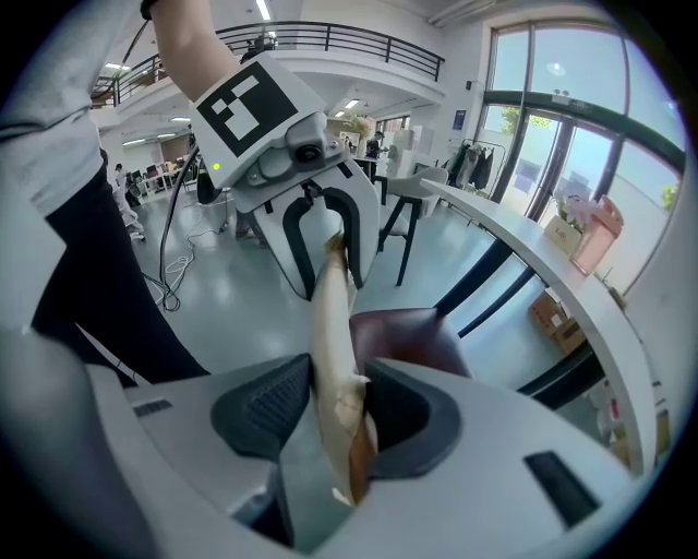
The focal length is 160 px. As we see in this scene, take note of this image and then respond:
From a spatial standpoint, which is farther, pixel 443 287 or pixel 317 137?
pixel 443 287

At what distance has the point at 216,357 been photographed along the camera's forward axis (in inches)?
27.24

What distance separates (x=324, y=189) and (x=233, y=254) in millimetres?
1469

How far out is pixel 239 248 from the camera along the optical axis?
4.385 ft

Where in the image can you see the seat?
(410,326)

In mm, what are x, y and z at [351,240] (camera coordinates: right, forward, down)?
(8, 141, -32)

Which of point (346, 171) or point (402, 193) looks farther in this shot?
point (402, 193)

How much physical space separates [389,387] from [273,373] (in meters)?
0.061

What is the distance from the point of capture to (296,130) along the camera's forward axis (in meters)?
0.082

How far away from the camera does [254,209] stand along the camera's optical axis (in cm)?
12.2

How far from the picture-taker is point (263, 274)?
114.6cm

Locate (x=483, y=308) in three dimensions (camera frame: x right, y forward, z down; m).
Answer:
(1.192, 1.122, 0.264)

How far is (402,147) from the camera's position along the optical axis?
148.77 inches

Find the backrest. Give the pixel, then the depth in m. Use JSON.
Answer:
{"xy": [431, 175], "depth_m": 0.890}

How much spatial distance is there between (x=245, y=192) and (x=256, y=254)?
53.10 inches

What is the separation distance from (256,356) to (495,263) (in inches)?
40.76

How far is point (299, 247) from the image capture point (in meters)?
0.147

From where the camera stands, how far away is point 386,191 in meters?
1.141

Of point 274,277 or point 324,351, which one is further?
point 274,277
